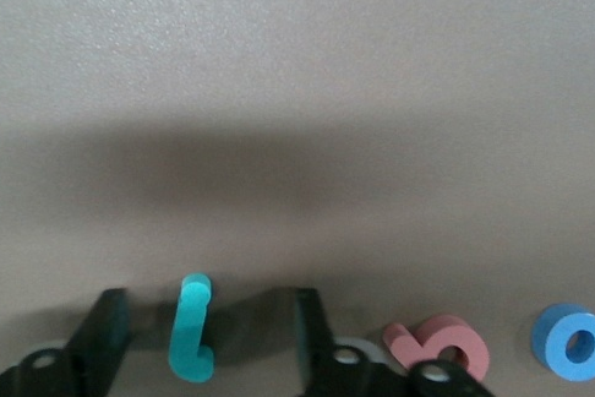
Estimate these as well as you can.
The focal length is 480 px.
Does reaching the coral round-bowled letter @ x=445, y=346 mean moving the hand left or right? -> Right.
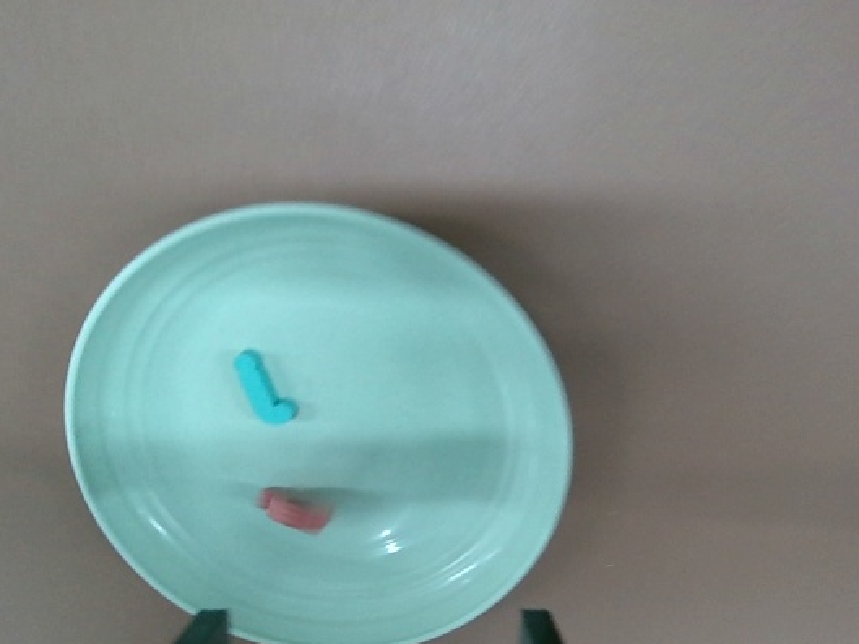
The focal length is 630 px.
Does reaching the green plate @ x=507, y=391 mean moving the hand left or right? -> Right.
